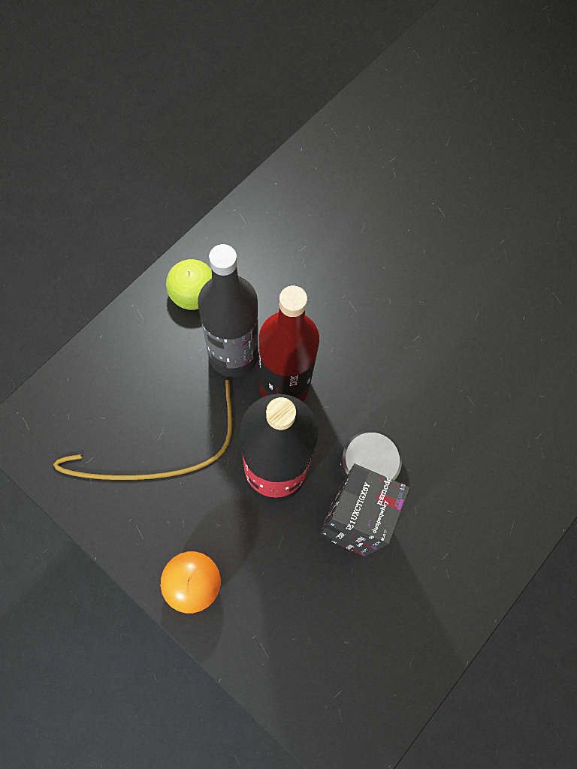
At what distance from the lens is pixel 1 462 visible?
0.969 meters

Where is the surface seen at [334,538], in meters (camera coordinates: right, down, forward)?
(0.062, 0.205, 0.903)

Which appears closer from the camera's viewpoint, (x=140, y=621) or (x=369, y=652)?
(x=369, y=652)

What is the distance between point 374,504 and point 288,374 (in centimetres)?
19.9

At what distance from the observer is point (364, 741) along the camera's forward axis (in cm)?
87.2

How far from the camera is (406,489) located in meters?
0.783

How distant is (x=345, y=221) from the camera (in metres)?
1.117

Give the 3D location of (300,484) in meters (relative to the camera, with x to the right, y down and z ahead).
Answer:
(0.016, 0.137, 0.919)

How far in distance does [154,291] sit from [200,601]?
47.9 centimetres

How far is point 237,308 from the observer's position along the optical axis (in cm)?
82.6

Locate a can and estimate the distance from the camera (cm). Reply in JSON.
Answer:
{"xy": [372, 454], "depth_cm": 95.7}

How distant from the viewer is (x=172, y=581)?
2.825ft

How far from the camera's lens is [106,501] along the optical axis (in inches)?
37.68

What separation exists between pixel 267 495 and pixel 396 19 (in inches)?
71.85

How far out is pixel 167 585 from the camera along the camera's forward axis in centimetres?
86.4

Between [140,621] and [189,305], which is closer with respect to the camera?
[189,305]

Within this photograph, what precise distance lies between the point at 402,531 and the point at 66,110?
1.654 metres

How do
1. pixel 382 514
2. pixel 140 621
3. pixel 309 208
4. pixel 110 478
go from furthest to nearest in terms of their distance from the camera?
pixel 140 621 → pixel 309 208 → pixel 110 478 → pixel 382 514
